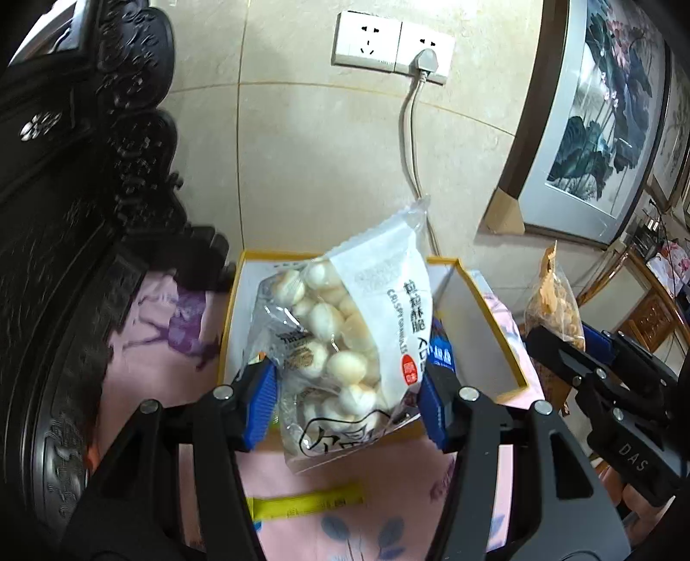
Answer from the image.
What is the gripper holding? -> A clear and white bag of round snacks
depth from camera for the yellow box @ x=492, y=328
Give it in centimeters. Answer in JSON. -> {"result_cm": 30.5}
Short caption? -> Robot gripper lifting a snack bag over an open box
Could you check which is nearer to the camera, the spot at pixel x=179, y=262 or the spot at pixel x=400, y=266? Answer in JSON. -> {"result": "spot at pixel x=400, y=266"}
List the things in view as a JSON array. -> ["bag of round white snacks", "open box with yellow edges", "gripper with blue pads", "wall sockets", "plug and cable", "framed lotus picture", "carved dark wood furniture", "pink patterned cloth", "yellow packet", "second snack bag", "second gripper arm", "tiled wall"]
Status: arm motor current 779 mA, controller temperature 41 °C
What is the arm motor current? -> The arm motor current is 779 mA.
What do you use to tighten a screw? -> A screwdriver
Depth of the white puff-ball bag @ x=345, y=345 from the viewer in centimeters? Answer in JSON. -> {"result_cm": 8.7}
Estimate depth: the spot at pixel x=168, y=140. Give it in centimeters. Answer in JSON. -> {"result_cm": 24.6}
